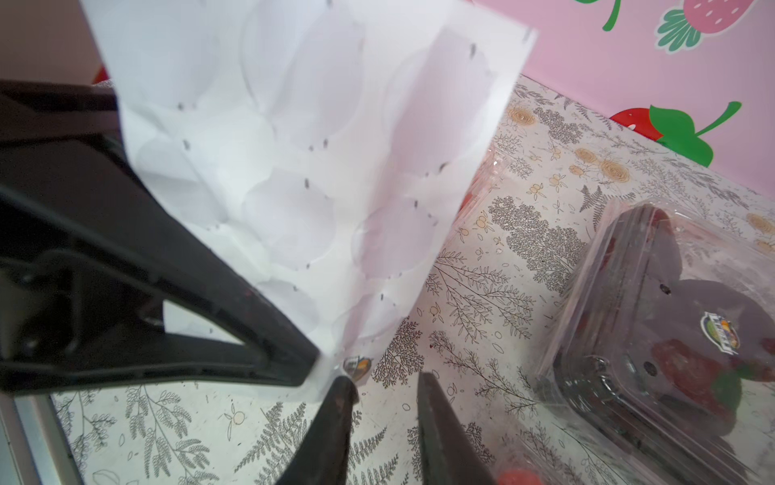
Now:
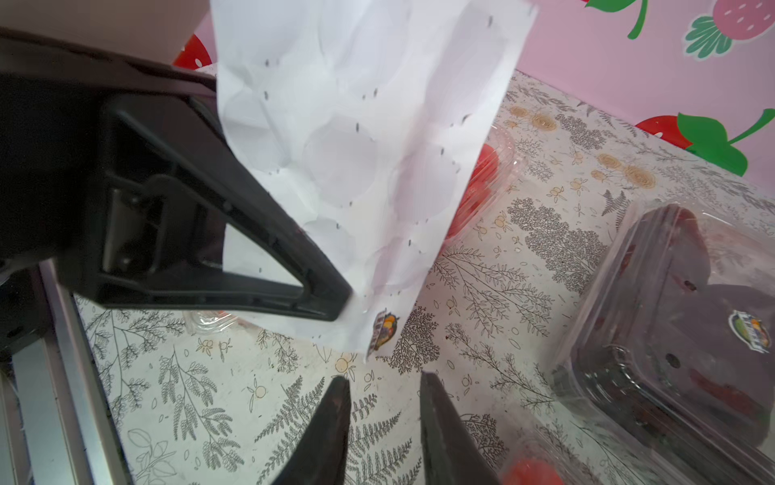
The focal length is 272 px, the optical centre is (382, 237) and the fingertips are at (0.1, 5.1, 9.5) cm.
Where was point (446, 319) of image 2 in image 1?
[430, 326]
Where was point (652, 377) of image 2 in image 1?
[630, 384]
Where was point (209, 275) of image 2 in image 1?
[147, 343]
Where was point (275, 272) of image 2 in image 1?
[227, 335]
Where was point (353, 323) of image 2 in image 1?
[323, 379]
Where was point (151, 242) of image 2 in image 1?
[66, 314]
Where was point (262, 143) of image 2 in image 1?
[193, 196]
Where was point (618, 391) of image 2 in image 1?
[599, 401]
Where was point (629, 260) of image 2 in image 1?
[607, 263]
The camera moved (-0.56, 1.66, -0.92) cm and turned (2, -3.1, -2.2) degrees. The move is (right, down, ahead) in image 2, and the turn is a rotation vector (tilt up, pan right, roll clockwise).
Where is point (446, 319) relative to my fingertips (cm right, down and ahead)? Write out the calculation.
In image 1: (430, 326)
Lens distortion: small
Corrected for the turn = (430, 326) rotated by (-2, 3.1, 2.2) degrees = (442, 340)
Parallax in y = 340 − 319 = 21 px
Pixels from centre = 340 − 237 = 103 px
Depth = (focal length × move down − pixels from centre × move ahead) ÷ parallax = (272 × 1.66 − 103 × (-0.92)) ÷ 21 = (451.52 − (-94.76)) ÷ 21 = 546.28 ÷ 21 = 26.0 cm
Right of the camera ≈ 6.1 cm
Down from the camera ≈ 7.3 cm
Offset = (right, down, depth) − fingertips = (6.1, 7.3, 26.0) − (0.1, 5.1, 9.5) = (6.0, 2.2, 16.5) cm
Is that point where the fingertips would close? no
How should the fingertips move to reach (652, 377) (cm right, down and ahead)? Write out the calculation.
In image 1: (630, 384)
Lens distortion: small
Corrected for the turn = (630, 384) rotated by (-2, 3.1, 2.2) degrees = (658, 415)
Parallax in y = 415 − 377 = 38 px
Pixels from centre = 415 − 237 = 178 px
Depth = (focal length × move down − pixels from centre × move ahead) ÷ parallax = (272 × 1.66 − 178 × (-0.92)) ÷ 38 = (451.52 − (-163.76)) ÷ 38 = 615.28 ÷ 38 = 16.2 cm
Right of the camera ≈ 16.2 cm
Down from the camera ≈ 7.8 cm
Offset = (right, down, depth) − fingertips = (16.2, 7.8, 16.2) − (0.1, 5.1, 9.5) = (16.1, 2.7, 6.7) cm
Is that point where the fingertips would close? no
